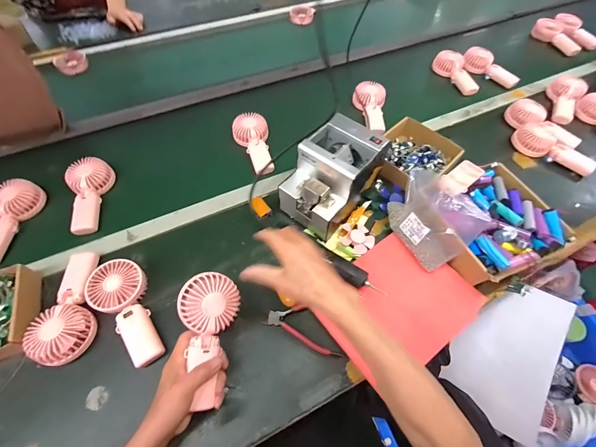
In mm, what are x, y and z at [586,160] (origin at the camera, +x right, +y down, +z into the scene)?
(668, -145, 664)

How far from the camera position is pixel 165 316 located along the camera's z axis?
1.597ft

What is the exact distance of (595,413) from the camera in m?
0.586

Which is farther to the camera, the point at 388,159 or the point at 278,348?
the point at 388,159

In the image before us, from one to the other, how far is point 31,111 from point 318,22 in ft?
4.029

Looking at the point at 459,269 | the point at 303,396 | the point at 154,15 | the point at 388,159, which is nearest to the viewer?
the point at 303,396

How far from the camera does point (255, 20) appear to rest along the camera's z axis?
1066mm

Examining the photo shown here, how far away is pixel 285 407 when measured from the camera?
43.5 centimetres

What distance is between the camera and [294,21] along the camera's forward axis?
1.076m

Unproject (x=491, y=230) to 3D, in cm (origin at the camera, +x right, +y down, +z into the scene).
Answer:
(35.5, 1.3, 52.6)

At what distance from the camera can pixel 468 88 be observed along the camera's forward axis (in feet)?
2.711

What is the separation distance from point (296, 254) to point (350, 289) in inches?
3.30

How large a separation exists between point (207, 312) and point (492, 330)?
2.217ft

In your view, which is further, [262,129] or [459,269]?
[262,129]

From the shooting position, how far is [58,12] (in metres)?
1.035

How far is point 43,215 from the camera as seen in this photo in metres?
0.607

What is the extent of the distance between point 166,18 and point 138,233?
3.267 feet

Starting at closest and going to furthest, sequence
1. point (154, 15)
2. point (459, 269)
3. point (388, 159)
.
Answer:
point (459, 269)
point (388, 159)
point (154, 15)

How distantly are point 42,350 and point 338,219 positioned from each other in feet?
1.672

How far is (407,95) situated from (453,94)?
0.141m

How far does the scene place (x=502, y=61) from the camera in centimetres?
100.9

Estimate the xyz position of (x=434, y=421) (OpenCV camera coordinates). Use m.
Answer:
(0.150, 0.217, 0.314)

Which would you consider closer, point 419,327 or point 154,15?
point 419,327
